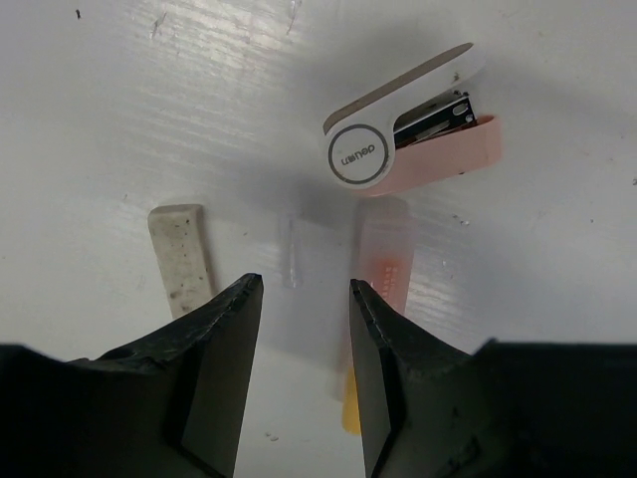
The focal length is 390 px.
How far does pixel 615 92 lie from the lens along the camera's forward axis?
153 millimetres

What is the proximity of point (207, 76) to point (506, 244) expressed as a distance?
0.147 metres

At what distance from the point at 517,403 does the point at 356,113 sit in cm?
11.5

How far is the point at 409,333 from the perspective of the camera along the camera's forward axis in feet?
0.297

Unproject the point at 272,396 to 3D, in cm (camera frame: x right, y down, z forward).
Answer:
(-2.5, 8.4, 21.2)

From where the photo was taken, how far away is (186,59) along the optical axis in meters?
0.147

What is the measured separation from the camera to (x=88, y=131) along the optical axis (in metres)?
0.157

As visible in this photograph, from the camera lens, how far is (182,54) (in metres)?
0.146

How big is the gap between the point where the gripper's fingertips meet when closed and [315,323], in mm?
50

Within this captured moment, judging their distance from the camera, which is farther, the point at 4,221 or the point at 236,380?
the point at 4,221

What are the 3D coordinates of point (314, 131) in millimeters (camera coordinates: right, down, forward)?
(-2, -45, 158)

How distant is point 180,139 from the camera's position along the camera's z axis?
0.520 feet

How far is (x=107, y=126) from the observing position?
15.6cm

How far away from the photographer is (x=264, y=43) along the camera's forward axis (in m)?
0.145

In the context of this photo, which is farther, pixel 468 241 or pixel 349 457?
pixel 349 457

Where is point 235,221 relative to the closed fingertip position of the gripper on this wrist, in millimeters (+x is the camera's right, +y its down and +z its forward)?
(-30, -26, 23)

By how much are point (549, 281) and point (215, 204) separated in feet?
0.525

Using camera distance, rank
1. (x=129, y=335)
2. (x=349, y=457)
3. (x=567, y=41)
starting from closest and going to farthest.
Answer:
(x=567, y=41)
(x=129, y=335)
(x=349, y=457)

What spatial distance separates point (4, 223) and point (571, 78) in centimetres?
24.5

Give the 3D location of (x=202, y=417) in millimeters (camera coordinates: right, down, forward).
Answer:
(-24, 36, 81)

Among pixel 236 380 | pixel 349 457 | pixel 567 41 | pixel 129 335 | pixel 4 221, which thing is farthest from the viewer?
pixel 349 457

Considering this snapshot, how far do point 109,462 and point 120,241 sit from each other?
0.461 ft

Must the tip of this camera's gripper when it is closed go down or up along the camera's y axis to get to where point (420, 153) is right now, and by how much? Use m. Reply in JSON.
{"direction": "up", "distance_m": 0.048}

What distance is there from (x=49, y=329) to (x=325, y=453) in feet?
0.542

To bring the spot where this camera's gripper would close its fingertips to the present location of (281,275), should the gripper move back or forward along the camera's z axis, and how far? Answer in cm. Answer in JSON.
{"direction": "forward", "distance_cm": 3.3}

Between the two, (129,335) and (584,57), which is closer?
(584,57)

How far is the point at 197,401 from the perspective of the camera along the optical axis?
0.254ft
